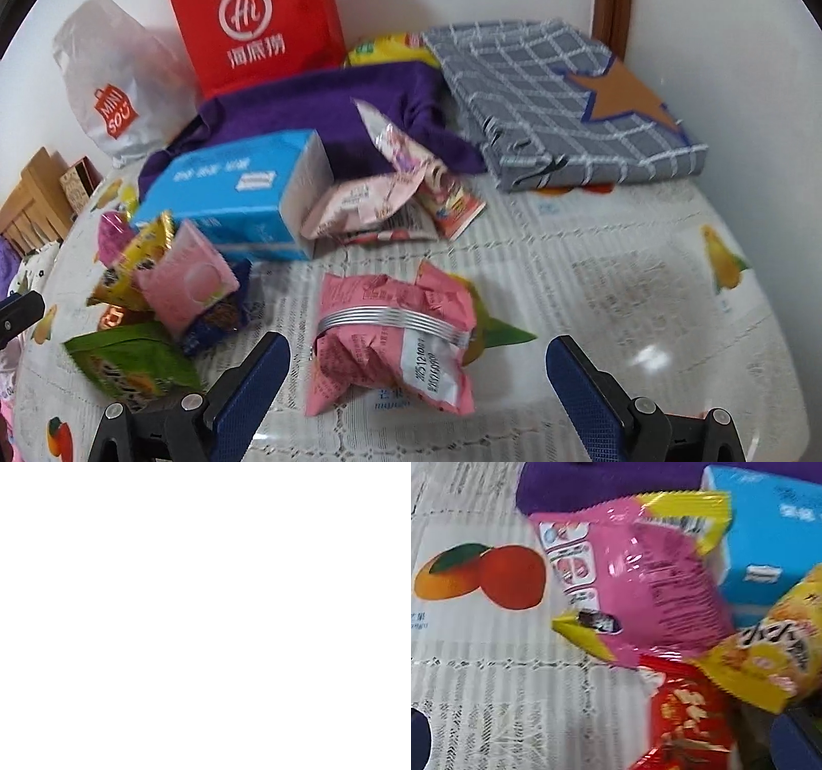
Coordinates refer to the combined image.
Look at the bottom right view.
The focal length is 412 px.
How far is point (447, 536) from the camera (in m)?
0.265
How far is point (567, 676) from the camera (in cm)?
20.8
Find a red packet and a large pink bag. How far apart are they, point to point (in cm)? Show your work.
Red packet: at (692, 748), depth ~ 16.7 cm
Large pink bag: at (642, 585), depth ~ 18.2 cm
Gap in the image plane ~ 7.4 cm
Depth gap = 18.2 - 16.7 = 1.5 cm
Total distance = sqrt(gap in the image plane**2 + depth gap**2) = sqrt(7.4**2 + 1.5**2) = 7.6 cm
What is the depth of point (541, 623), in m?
0.228
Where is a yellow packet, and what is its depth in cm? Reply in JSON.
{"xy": [776, 651], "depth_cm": 15.9}
